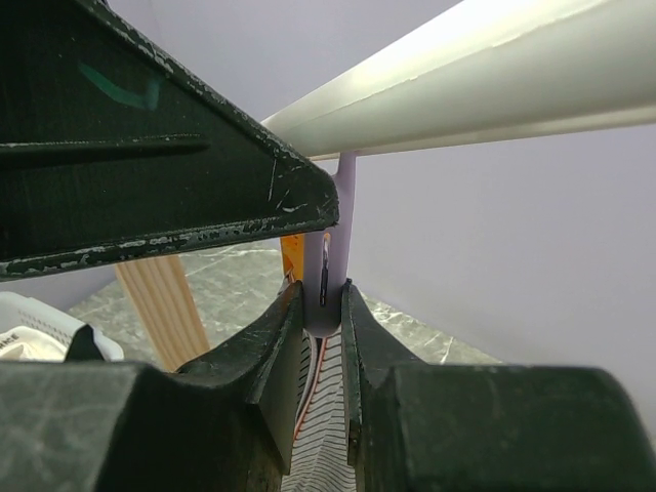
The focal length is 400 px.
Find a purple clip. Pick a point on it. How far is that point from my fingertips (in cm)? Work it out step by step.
Where the fingertips would meet: at (321, 294), depth ≈ 14.9 cm
Purple clip: at (326, 246), depth ≈ 13.0 cm
Ahead = object depth - fingertip depth = 13.0 - 14.9 = -1.9 cm
Right of the fingertips ≈ 0.2 cm
Down from the fingertips ≈ -1.8 cm
Total distance = √(ahead² + right² + down²) = √((-1.9)² + 0.2² + (-1.8)²) = 2.6 cm
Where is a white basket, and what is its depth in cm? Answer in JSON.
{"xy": [18, 310], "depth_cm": 53.2}
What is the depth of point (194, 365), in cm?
7.6
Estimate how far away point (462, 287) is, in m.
0.541
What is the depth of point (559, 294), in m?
0.459
